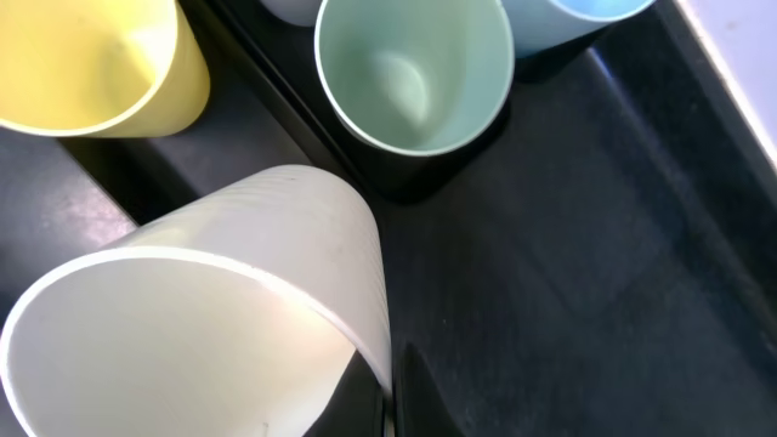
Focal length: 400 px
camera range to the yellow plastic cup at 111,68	19.3 centimetres
